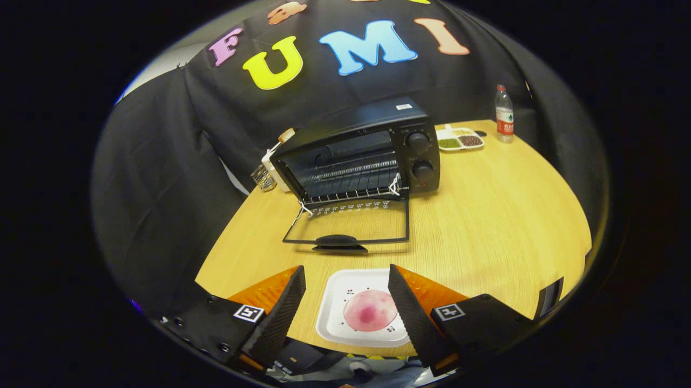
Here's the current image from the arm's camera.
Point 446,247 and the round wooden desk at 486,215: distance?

~10.6 cm

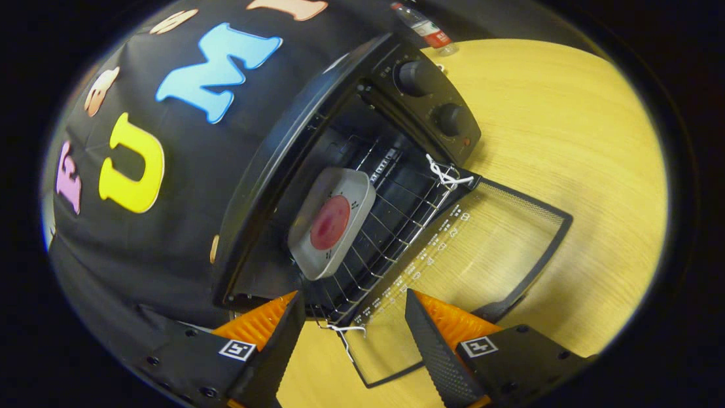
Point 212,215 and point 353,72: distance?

~65.2 cm

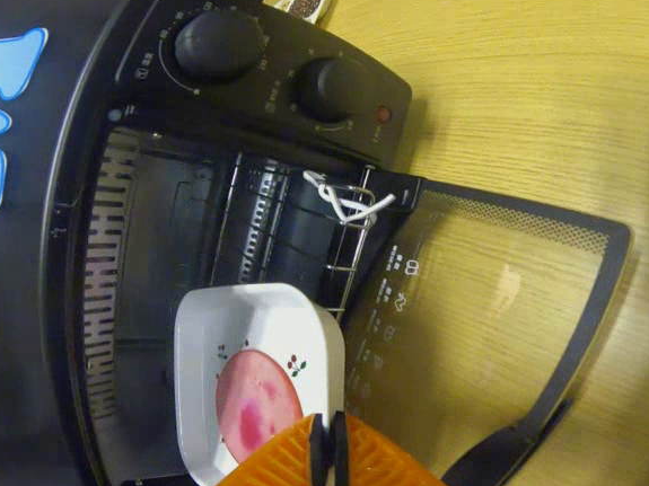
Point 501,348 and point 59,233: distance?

~20.5 cm

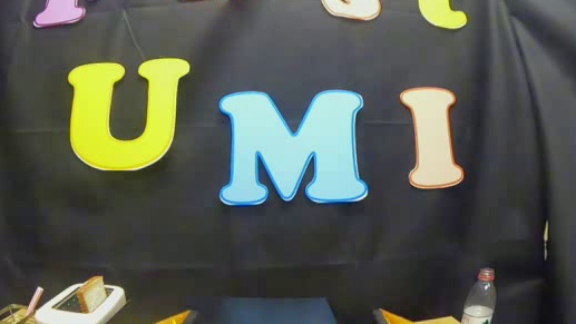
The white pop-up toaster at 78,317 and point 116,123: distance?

~58.4 cm

